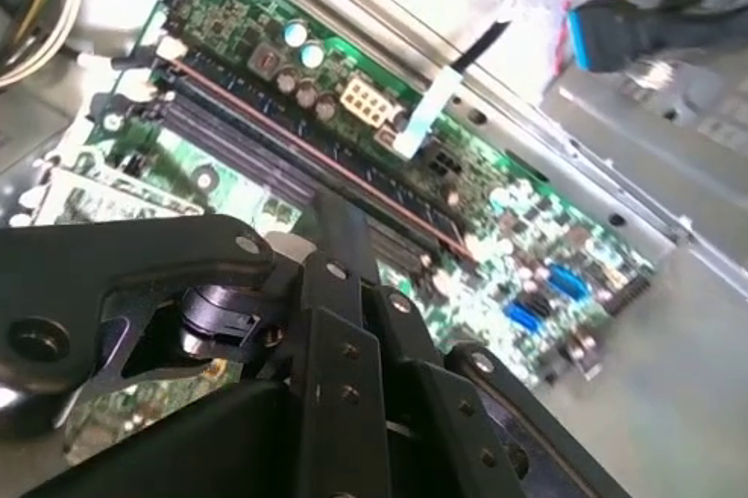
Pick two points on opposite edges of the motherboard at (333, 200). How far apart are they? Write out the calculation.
Real size ≈ 23.5 cm
Opposite edges: (147, 93), (599, 353)
Size in pixels = sqrt((599 - 147)^2 + (353 - 93)^2) = 521 px
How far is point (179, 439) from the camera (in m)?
0.072
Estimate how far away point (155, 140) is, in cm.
24.9
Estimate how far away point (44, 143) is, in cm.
23.1
